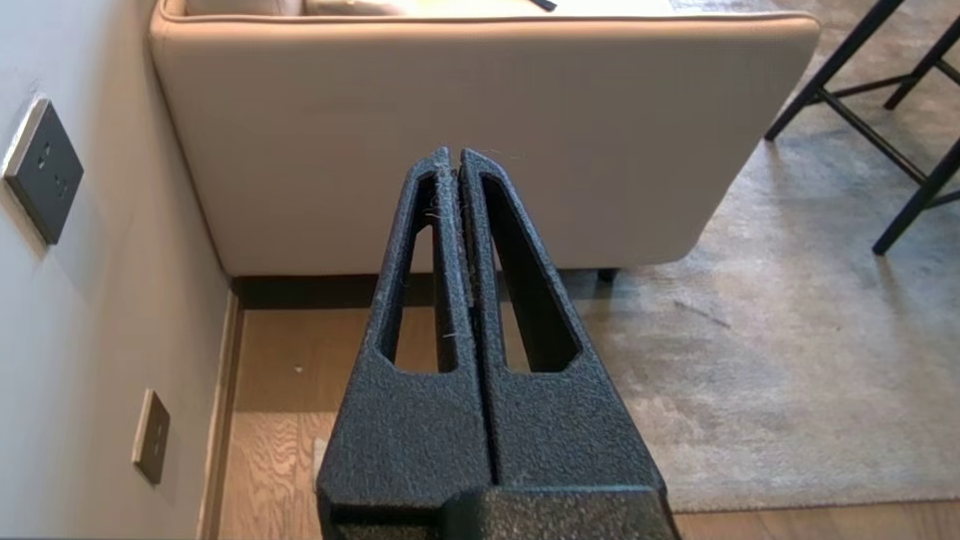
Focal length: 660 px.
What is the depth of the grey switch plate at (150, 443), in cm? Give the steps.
Physical size ≈ 8.9 cm
Opposite edges: (145, 477), (157, 396)
Size in the image = √((157 - 145)² + (477 - 396)²) = 82 px
Depth = focal length × physical size / size in the image = 660 × 8.9 / 82 = 71.6 cm
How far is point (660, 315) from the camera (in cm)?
129.5
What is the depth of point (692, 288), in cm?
133.8
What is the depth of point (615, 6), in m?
1.25
